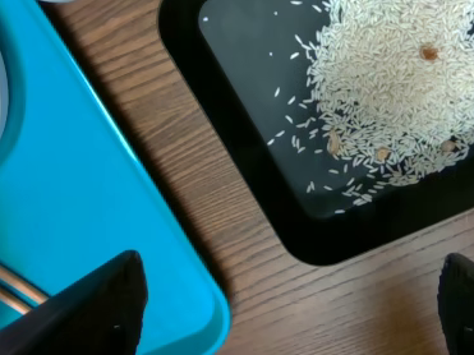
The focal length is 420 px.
Q1. Shift needed to aim at the black tray at (224, 30), excluding any forward motion? In metres, please. A rough figure will do.
A1. 0.04 meters to the left, then 0.02 meters up

Q2. How far to the left or right of where the gripper is pointing is the teal tray at (61, 206)? In metres, please. A rough figure will do.
A2. 0.17 meters to the left

Q3. would 0.4 meters of forward travel leave the gripper short of the teal tray at (61, 206)
A3. No

Q4. what's the forward distance to the black tray at (224, 30) from the fingertips along the tool axis
In metres, please. A rough figure will do.
A4. 0.19 meters

